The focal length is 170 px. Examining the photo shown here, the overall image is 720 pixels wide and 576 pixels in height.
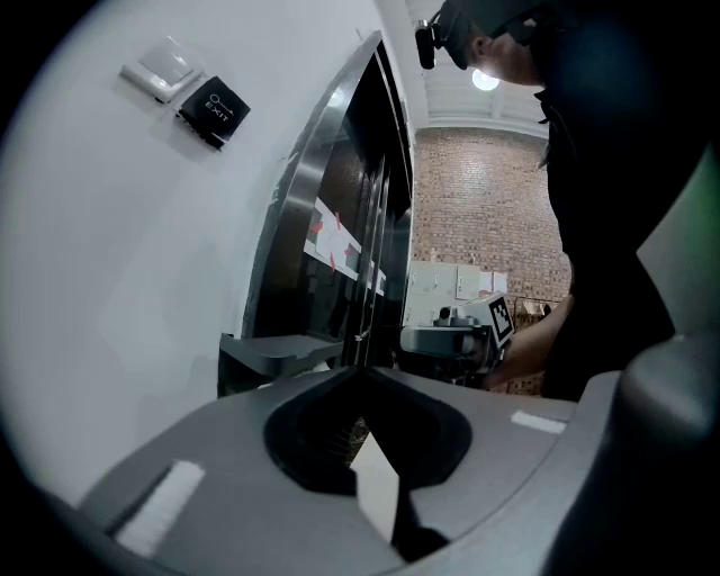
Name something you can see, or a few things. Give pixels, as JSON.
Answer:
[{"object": "holder", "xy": [281, 352]}]

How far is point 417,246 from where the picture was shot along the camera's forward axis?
2.242 m

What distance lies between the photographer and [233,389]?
15.0cm
